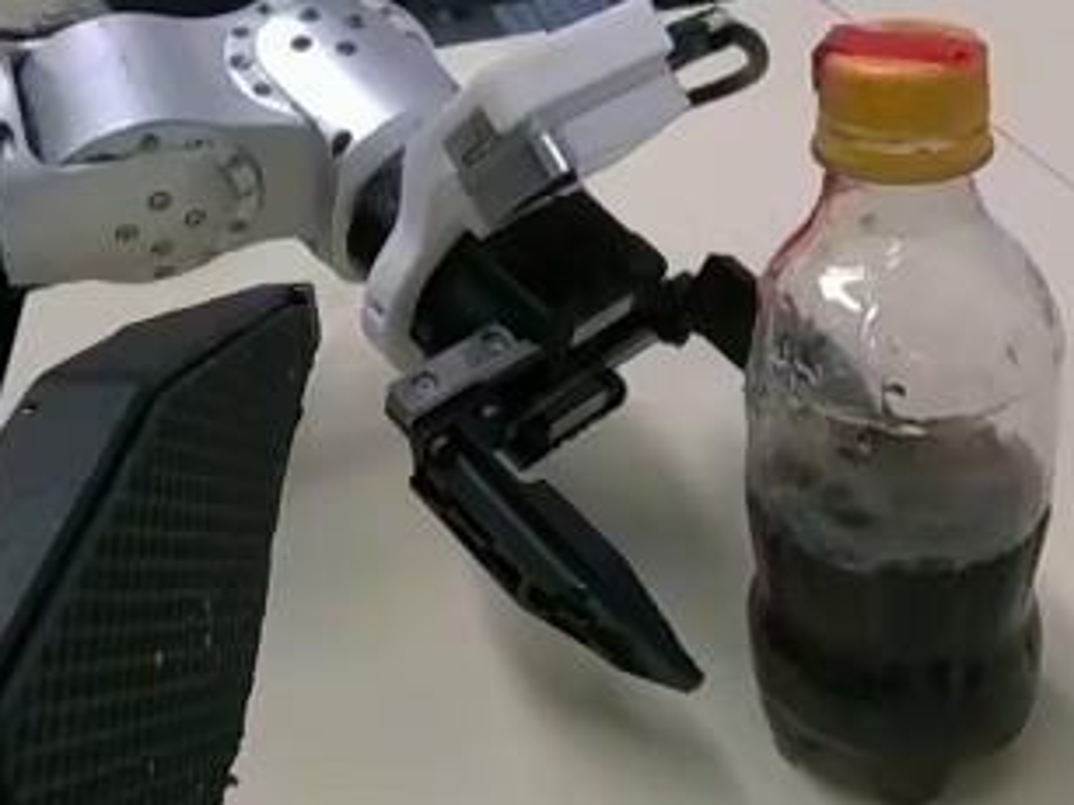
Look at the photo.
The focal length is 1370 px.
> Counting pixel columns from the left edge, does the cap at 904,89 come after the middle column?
yes
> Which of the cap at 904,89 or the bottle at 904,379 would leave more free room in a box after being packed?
the cap
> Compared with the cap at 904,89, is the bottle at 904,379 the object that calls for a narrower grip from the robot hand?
no
